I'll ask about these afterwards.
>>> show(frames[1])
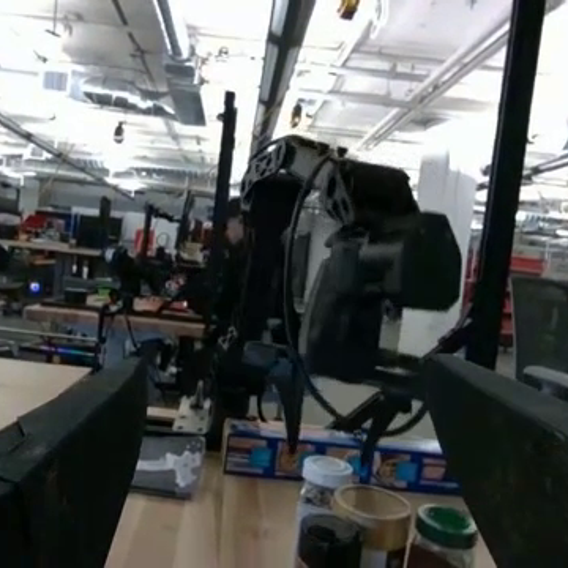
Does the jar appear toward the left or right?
Right.
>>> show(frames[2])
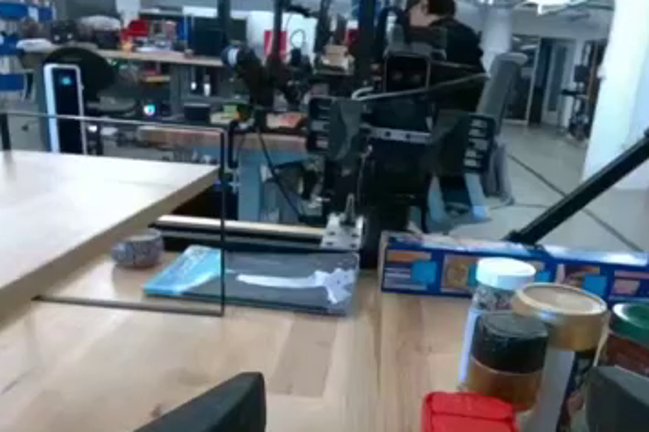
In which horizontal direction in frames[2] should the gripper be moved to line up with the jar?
Right.
